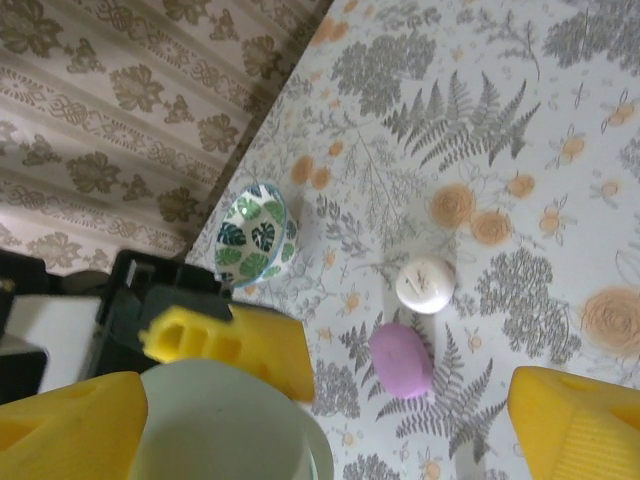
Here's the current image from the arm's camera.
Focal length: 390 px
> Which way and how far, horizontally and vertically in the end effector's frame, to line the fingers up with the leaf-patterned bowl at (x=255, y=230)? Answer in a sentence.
Go 8.3 cm left and 12.6 cm down.
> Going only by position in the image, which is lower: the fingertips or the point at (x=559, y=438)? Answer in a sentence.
The point at (x=559, y=438) is lower in the image.
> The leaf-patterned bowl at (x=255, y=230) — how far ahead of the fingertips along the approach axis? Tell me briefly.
38.3 cm along the approach axis.
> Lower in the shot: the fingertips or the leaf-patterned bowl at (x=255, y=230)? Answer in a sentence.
The fingertips are lower in the shot.
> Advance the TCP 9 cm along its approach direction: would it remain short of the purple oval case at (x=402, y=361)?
Yep.
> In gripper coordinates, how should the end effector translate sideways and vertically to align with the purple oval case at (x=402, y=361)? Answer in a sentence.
Move the gripper 6.2 cm right and 14.1 cm down.
